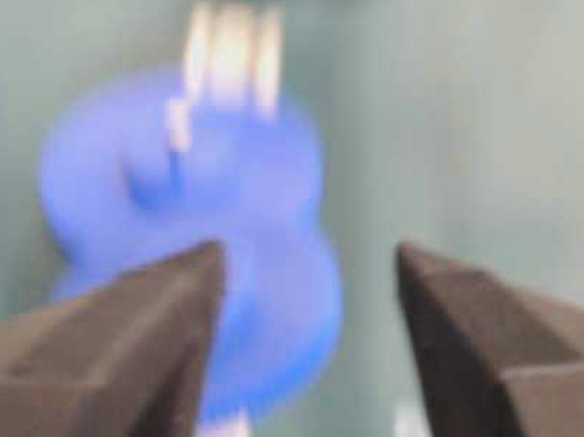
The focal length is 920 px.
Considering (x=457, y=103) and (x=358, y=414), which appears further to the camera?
(x=457, y=103)

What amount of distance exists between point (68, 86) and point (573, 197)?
36.6 cm

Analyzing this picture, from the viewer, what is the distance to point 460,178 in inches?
23.92

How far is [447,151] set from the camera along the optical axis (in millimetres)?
630

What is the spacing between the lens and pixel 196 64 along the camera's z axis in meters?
0.706

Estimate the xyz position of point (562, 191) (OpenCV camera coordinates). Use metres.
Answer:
(0.178, -0.018, 0.598)

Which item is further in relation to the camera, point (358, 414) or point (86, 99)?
point (86, 99)

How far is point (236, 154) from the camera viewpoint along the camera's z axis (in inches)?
21.55

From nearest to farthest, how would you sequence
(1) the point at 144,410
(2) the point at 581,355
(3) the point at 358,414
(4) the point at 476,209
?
1. (2) the point at 581,355
2. (1) the point at 144,410
3. (3) the point at 358,414
4. (4) the point at 476,209

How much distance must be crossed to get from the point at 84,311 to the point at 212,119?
46.5 centimetres

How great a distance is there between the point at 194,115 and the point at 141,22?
204mm

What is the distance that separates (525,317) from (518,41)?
0.668m

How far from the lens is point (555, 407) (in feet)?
0.297

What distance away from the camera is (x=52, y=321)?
0.383 feet

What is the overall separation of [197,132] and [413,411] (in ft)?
0.679

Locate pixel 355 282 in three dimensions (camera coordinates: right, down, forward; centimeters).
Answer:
(3.7, 3.7, 53.3)

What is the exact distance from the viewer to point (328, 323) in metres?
0.379

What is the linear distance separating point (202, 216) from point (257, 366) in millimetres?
102

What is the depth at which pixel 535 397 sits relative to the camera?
9.2 cm

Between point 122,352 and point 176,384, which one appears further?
point 176,384

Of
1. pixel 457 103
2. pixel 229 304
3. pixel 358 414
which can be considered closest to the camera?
pixel 229 304

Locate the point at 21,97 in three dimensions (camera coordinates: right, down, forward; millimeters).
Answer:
(-193, -86, 667)

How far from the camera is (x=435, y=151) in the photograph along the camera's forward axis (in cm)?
63.0
